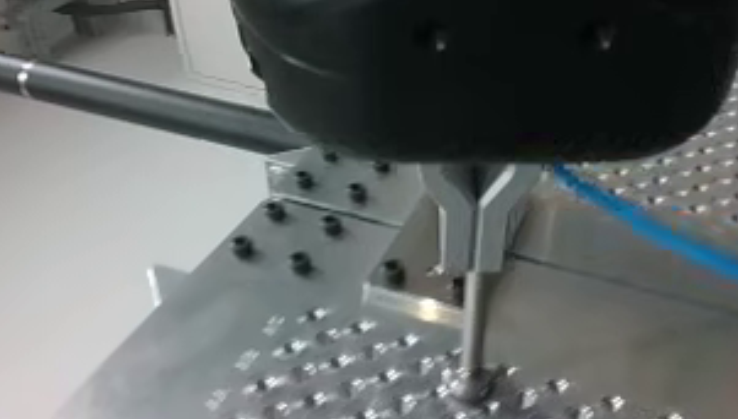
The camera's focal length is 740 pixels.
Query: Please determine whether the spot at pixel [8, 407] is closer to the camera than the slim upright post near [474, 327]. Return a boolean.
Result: false
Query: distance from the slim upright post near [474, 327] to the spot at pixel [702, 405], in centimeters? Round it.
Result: around 9 cm
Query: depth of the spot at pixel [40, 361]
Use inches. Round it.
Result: around 50 in
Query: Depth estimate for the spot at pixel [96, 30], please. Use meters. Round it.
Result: around 2.22 m
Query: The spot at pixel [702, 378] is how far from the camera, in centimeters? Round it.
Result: around 27 cm
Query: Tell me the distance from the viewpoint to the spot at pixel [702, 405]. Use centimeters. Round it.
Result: around 26 cm
